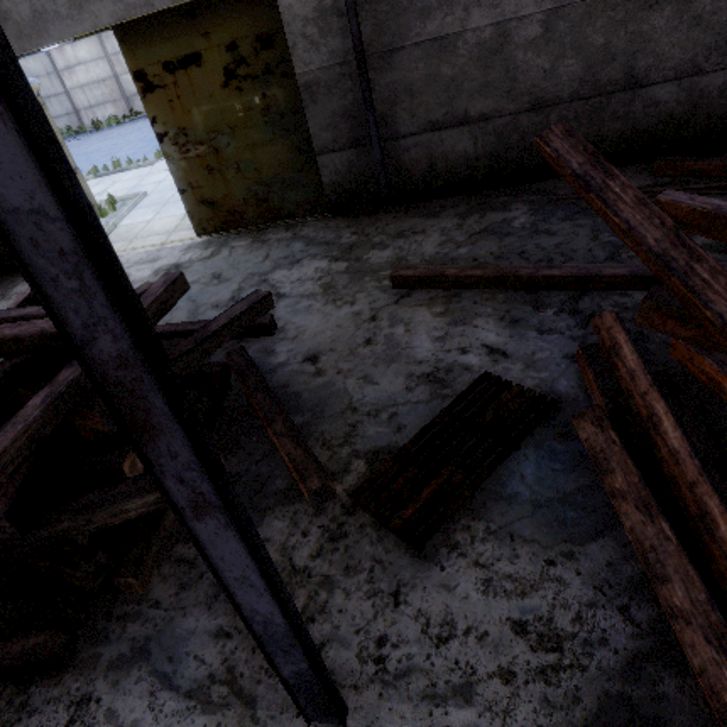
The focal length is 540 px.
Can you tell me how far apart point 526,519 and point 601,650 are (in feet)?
3.30

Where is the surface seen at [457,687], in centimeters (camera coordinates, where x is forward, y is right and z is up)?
(366, 57, -207)

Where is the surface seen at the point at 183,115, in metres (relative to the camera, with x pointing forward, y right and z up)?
(9.10, -3.22, 4.40)

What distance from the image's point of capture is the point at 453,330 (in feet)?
21.6

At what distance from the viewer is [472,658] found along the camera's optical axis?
12.4ft

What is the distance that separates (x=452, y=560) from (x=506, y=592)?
17.2 inches

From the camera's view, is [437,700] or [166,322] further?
[166,322]

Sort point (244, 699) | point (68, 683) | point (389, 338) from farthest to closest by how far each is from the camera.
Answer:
1. point (389, 338)
2. point (68, 683)
3. point (244, 699)

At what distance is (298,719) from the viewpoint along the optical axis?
11.9 feet

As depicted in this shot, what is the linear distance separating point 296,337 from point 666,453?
170 inches

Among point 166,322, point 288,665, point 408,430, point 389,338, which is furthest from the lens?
point 166,322

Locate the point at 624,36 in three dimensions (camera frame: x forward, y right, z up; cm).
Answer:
(789, 362, 463)

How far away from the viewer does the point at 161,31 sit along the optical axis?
826cm

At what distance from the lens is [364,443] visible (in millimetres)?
5423

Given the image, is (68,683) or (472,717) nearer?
(472,717)

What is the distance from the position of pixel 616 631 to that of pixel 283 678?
2162 millimetres

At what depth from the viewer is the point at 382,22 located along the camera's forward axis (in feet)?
25.9

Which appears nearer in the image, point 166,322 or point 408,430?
point 408,430

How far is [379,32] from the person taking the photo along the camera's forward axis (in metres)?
7.97

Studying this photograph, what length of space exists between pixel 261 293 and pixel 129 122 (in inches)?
908

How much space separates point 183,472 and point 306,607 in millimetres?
2601

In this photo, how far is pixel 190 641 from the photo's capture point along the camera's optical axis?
4.15 m

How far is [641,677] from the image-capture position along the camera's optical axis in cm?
357
